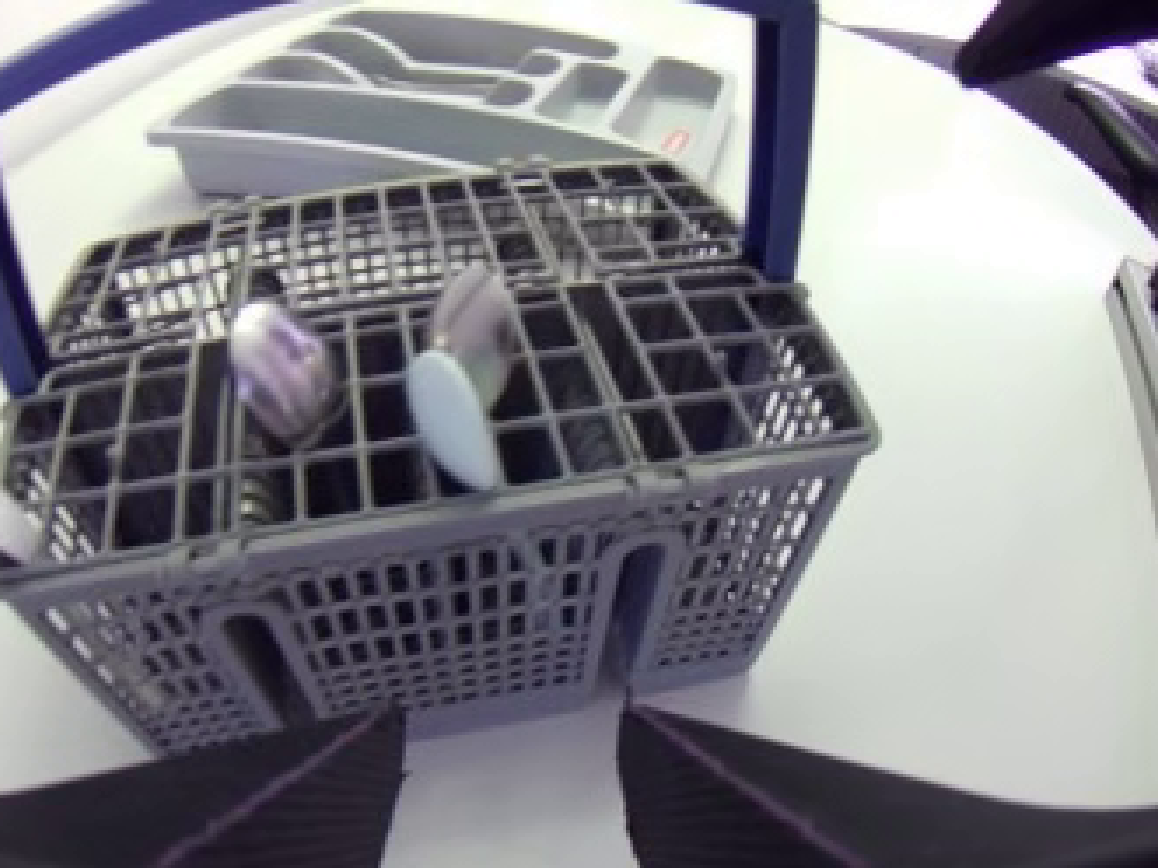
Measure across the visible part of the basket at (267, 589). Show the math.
Real size: about 17.8 cm
Opposite edges: (387, 186), (459, 727)
Size in the image = sqrt((459 - 387)^2 + (727 - 186)^2) = 546 px
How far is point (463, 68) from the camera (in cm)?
56.8
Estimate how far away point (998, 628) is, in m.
0.28
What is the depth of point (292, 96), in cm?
48.4
